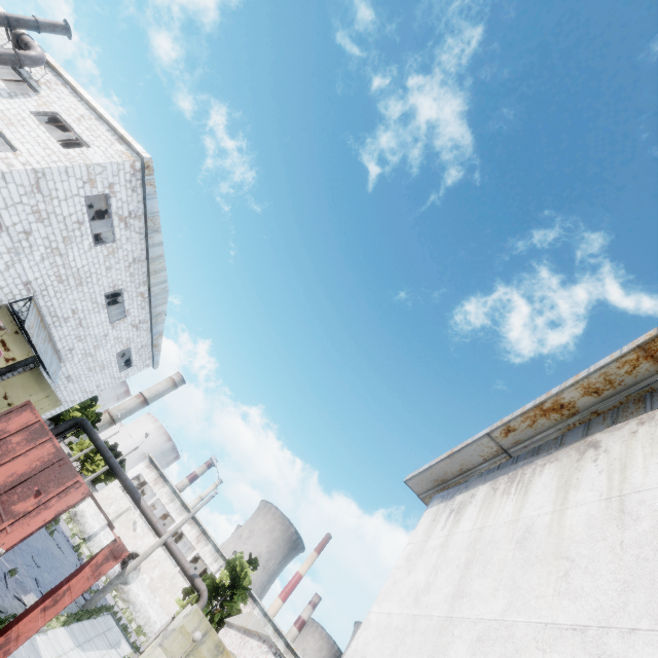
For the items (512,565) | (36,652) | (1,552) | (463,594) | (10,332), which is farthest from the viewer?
(10,332)

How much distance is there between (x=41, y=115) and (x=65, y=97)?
2098mm

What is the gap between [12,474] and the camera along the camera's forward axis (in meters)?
8.73

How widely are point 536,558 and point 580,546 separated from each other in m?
0.55

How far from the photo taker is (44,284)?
52.9ft

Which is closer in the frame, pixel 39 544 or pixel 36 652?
pixel 36 652

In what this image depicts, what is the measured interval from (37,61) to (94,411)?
5340 cm

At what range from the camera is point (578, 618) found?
2.87 metres

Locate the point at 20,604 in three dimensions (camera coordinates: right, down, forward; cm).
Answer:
(-1057, 941, 1126)

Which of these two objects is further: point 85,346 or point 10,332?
point 85,346

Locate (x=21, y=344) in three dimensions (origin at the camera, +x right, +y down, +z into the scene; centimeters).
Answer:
(-1533, 79, 1638)

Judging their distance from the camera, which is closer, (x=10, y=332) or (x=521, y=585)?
(x=521, y=585)

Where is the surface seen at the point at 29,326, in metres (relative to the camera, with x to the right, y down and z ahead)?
(-14.20, -0.12, 15.59)

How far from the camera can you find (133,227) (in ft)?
57.2

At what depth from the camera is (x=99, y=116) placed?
52.2ft

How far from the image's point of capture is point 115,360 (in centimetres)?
2438

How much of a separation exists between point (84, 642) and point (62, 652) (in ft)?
14.8

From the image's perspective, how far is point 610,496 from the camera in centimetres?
362

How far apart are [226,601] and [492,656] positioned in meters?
28.6

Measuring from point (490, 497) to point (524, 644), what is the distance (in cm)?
262

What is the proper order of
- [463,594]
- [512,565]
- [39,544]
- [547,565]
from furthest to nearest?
[39,544] > [463,594] > [512,565] > [547,565]

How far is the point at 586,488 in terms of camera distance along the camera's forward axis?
397cm

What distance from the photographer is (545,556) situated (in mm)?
3666
